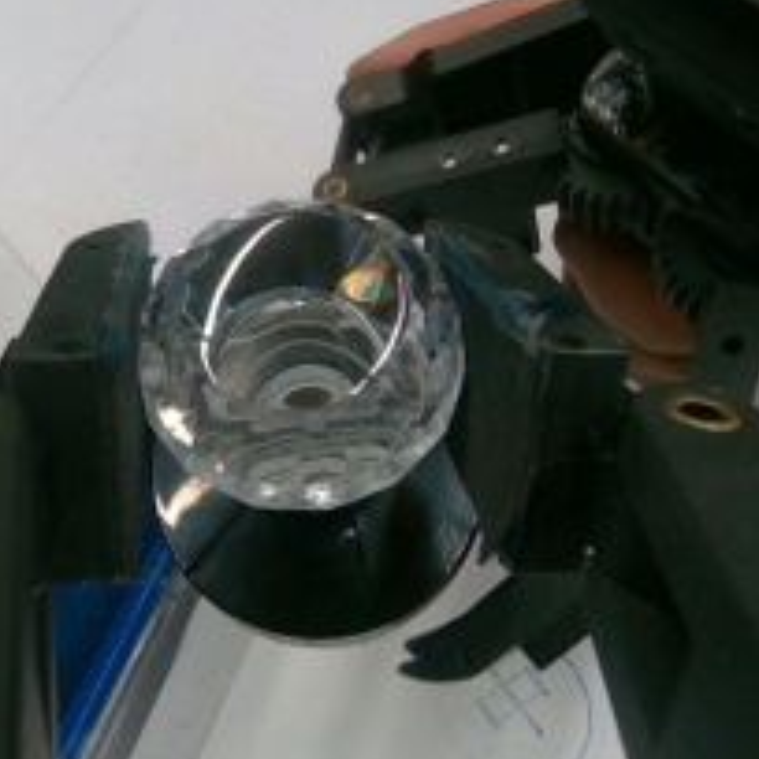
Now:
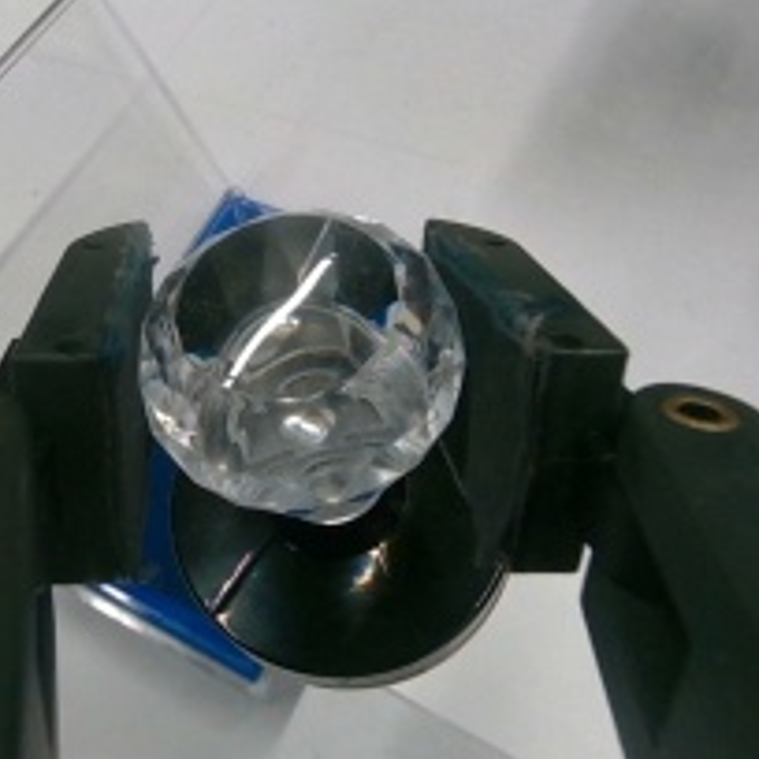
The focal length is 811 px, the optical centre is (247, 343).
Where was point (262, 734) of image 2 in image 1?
out of view
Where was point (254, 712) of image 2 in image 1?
out of view
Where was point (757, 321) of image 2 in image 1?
hidden
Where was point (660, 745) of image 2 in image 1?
on the gripper
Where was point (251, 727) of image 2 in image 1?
out of view
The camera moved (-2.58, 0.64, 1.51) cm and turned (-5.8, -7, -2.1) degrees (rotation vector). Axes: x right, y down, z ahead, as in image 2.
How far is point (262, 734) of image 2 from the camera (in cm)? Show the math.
In image 1: out of view, so can't triangulate
Depth ≈ 20.0 cm
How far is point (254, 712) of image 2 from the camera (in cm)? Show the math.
In image 1: out of view, so can't triangulate
Depth ≈ 20.3 cm
